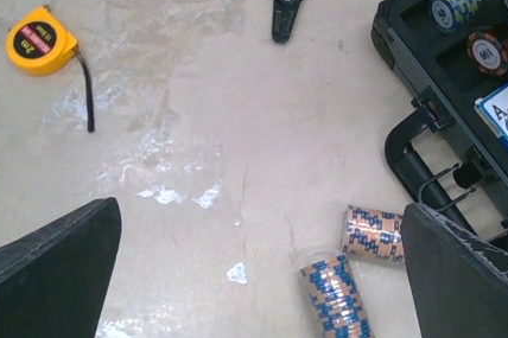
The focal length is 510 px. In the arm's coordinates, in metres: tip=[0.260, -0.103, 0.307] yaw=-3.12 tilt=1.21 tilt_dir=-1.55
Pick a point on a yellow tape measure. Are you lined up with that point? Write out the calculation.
Yellow tape measure: at (43, 46)
Where the gripper would land, going straight down: (274, 287)
Gap right in the image ≈ -0.218 m
Gap up in the image ≈ 0.211 m
Image right, in the arm's axes = (cos(yaw), sin(yaw)) = (cos(-3.12), sin(-3.12)) = (-1.000, -0.022)
Image up, in the arm's axes = (-sin(yaw), cos(yaw)) = (0.022, -1.000)
Move = gap right × image right + gap up × image up = -0.218 × (-1.000, -0.022) + 0.211 × (0.022, -1.000) = (0.223, -0.206) m
Goal = tip + move = (0.260, -0.103) + (0.223, -0.206) = (0.483, -0.309) m
Distance to move = √(0.223² + (-0.206)²) = 0.304 m
Lined up (within 0.02 m)? 0.304 ≥ 0.02, so no
